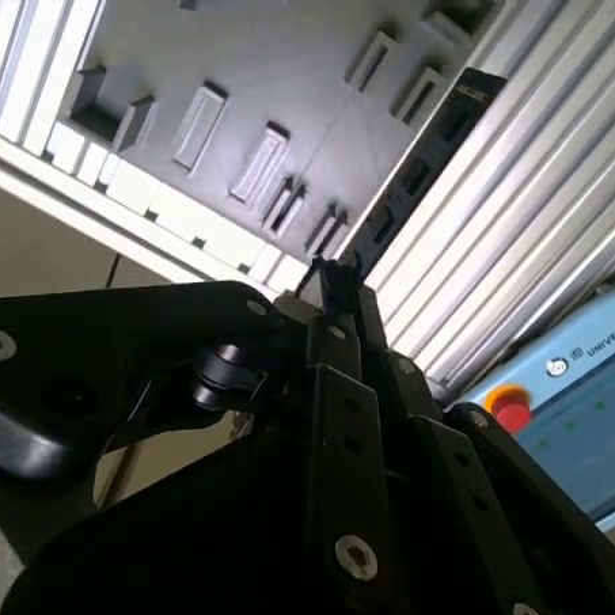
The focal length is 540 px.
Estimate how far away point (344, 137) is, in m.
0.362
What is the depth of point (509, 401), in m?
0.413
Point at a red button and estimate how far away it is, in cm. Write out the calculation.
Position in the image: (511, 410)
Opposite edges: (502, 395), (525, 425)
Size in the image = √((525 - 502)² + (425 - 395)²) = 38 px
Physical size ≈ 2.9 cm
Depth = focal length × physical size / size in the image = 540 × 2.9 / 38 = 41.2 cm
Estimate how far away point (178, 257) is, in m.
0.412
